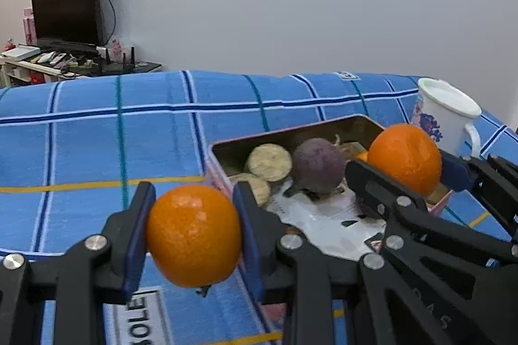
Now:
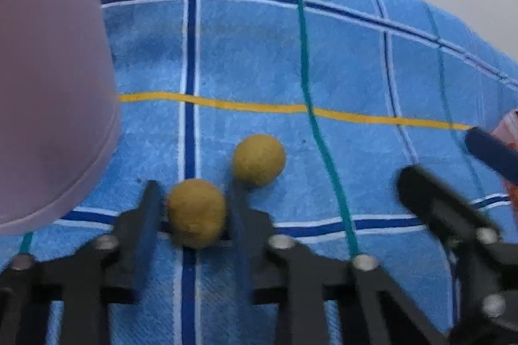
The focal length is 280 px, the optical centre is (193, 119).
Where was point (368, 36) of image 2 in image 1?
[34, 131]
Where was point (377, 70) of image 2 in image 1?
[38, 155]
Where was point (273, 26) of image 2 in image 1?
out of view
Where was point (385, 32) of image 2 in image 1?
[51, 123]
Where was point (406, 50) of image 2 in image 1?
[70, 132]
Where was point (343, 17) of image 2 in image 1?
[17, 124]
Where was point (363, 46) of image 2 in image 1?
[28, 140]
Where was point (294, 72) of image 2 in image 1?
out of view
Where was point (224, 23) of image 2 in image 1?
out of view
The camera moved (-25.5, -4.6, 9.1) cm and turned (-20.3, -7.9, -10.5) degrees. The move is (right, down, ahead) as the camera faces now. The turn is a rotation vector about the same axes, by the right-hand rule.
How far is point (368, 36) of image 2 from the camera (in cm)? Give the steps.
Same point in image 1: (34, 131)
Lens distortion: too large to triangulate
Depth by eye ≈ 17.5 cm
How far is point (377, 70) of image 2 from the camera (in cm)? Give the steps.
Same point in image 1: (38, 155)
Lens distortion: too large to triangulate
Depth by eye ≈ 17.4 cm
